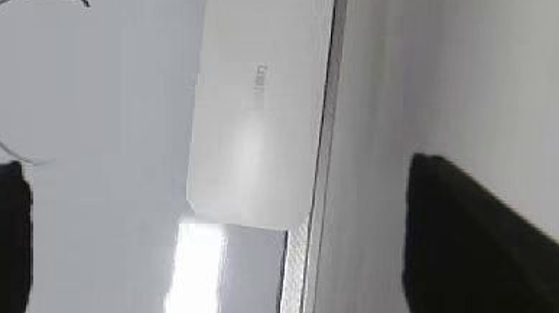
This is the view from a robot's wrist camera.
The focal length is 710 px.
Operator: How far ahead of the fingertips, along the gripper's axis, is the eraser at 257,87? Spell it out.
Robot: twenty-two centimetres
